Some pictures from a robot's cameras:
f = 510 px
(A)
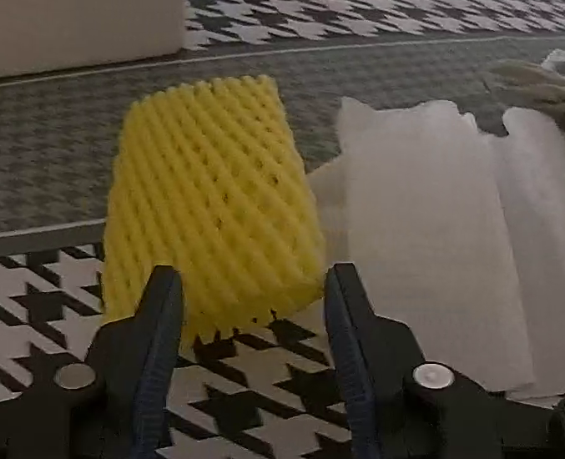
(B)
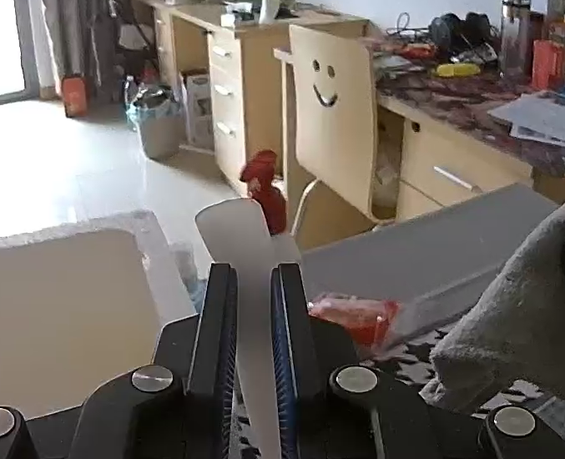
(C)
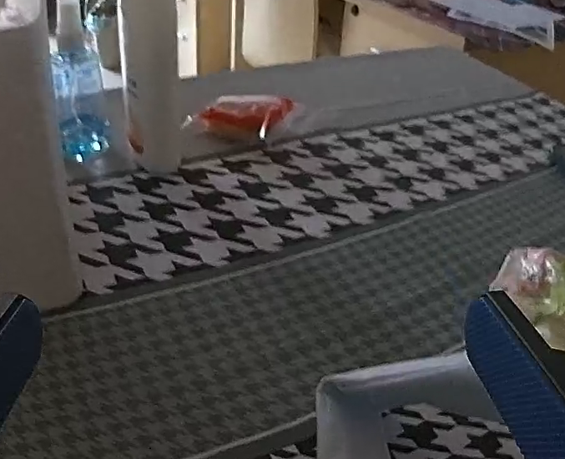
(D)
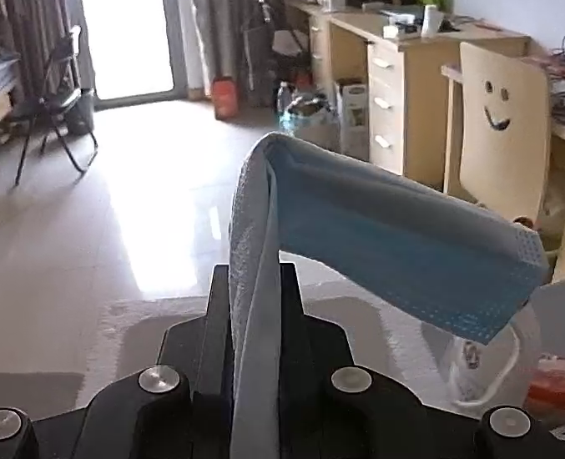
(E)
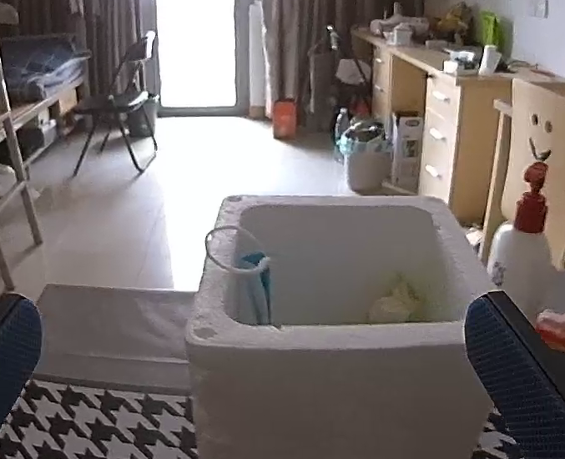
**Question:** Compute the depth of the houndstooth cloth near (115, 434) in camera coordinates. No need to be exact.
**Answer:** Approx. 374 millimeters.

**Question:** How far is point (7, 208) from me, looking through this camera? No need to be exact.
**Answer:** Approx. 2346 millimeters.

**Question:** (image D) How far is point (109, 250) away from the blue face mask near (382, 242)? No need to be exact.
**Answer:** Approx. 2029 millimeters.

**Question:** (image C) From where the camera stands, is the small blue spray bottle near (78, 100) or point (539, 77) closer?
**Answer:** The small blue spray bottle near (78, 100).

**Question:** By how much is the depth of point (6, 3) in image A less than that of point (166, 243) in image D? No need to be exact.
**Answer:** 1872 millimeters.

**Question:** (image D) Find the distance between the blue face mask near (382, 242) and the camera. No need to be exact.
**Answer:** Approx. 124 millimeters.

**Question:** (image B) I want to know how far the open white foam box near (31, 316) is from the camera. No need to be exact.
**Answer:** Approx. 315 millimeters.

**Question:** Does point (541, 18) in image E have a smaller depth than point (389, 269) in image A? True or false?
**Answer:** False.

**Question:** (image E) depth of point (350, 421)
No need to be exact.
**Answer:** Approx. 267 millimeters.

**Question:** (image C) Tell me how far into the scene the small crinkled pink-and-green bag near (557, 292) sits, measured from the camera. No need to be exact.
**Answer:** Approx. 261 millimeters.

